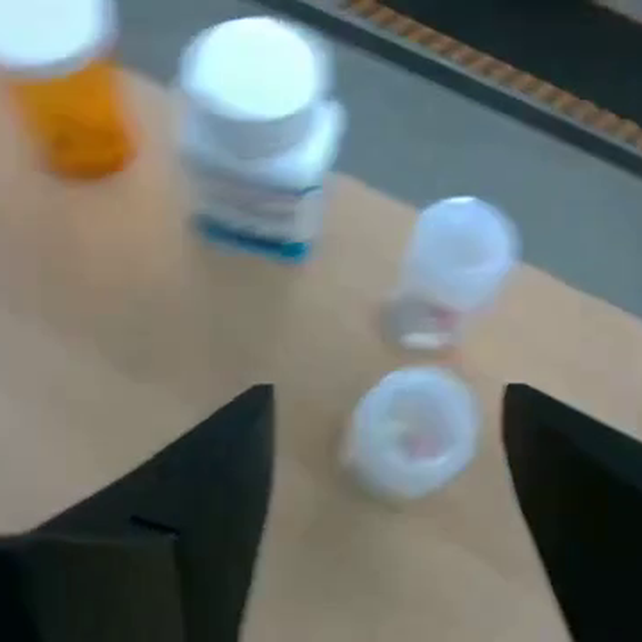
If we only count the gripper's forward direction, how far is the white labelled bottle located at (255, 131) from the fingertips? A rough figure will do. 0.08 m
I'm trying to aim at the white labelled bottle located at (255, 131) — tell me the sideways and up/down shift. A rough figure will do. left by 0.04 m, up by 0.05 m
